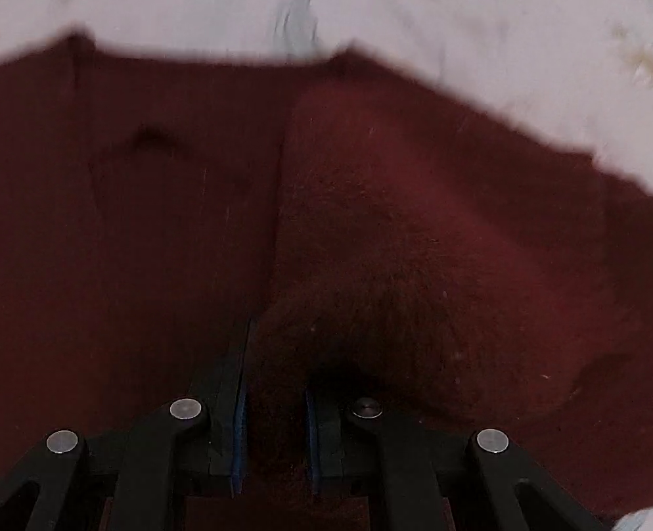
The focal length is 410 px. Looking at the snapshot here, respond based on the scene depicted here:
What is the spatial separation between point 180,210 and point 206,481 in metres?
0.12

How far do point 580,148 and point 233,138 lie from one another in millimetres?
187

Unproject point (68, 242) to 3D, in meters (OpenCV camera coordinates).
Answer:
(-0.112, -0.008, 0.152)

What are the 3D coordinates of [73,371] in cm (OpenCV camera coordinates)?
(-10.2, 4.7, 14.0)

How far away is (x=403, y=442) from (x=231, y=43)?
217 mm

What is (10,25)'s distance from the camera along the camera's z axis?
212 millimetres

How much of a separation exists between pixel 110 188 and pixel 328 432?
0.471 ft

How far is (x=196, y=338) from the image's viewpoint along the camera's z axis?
0.487 feet

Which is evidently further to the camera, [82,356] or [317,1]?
[317,1]

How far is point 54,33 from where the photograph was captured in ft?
0.68

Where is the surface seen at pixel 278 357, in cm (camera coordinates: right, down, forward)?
(-1.1, 2.1, 9.0)

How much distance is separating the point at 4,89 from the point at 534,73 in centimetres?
32.3

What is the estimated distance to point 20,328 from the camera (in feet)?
0.46

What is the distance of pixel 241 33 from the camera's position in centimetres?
20.4

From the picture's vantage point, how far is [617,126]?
19.4 cm

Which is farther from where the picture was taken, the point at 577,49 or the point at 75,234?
the point at 577,49

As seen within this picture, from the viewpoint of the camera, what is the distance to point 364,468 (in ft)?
0.23

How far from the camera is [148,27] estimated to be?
0.21 meters

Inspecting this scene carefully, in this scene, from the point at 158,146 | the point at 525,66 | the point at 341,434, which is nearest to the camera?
the point at 341,434

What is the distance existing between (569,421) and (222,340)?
15.0 cm

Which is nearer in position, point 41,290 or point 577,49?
point 41,290

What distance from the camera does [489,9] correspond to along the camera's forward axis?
0.700 feet

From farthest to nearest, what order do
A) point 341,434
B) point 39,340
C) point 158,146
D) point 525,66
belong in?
1. point 525,66
2. point 158,146
3. point 39,340
4. point 341,434
